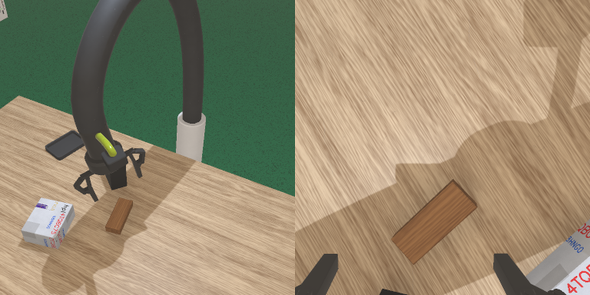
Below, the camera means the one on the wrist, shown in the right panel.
Please report the distance between the fingertips and the box at column 583, row 262. Measure in inches.
6.3 inches
gripper has to go right for the block at column 434, row 221? Answer yes or no.
Yes
Determine if the end effector, advanced 3 inches along its pointing direction, would still be short of the block at column 434, row 221. Answer yes or no.
Yes
